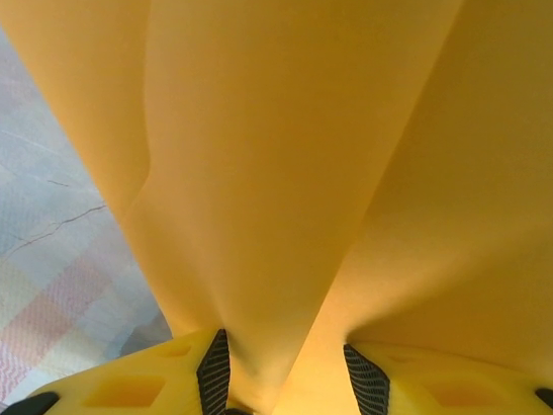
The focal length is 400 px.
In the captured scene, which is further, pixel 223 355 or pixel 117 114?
pixel 223 355

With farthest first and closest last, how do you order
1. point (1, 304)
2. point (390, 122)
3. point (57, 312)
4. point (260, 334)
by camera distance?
1. point (1, 304)
2. point (57, 312)
3. point (260, 334)
4. point (390, 122)

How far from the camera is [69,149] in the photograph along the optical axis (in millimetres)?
83

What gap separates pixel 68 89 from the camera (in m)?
0.069

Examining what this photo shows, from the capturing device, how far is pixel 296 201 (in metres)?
0.063

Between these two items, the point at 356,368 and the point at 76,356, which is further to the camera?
the point at 76,356

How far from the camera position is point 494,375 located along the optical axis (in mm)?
66

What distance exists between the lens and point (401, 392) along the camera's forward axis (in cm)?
6.3

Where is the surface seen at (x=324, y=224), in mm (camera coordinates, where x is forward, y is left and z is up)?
(65, -8, -3)

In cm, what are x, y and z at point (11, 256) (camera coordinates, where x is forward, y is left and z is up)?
(14.2, 9.3, -1.7)

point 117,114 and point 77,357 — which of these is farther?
point 77,357

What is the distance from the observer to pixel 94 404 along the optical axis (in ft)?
0.208

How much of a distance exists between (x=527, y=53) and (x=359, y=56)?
0.056 ft

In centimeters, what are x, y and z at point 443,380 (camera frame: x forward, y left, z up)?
(6.8, -2.9, -3.0)

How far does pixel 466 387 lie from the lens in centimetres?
6.7

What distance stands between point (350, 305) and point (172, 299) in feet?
0.153

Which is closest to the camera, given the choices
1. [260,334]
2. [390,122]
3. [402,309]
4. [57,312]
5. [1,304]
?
[390,122]

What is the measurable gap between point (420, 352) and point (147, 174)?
0.202 feet

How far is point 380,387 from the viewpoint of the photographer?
0.074 m

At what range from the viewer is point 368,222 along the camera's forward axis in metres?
0.061

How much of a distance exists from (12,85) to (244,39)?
0.180 ft

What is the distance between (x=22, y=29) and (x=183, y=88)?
0.031m

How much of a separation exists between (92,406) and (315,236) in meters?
0.044
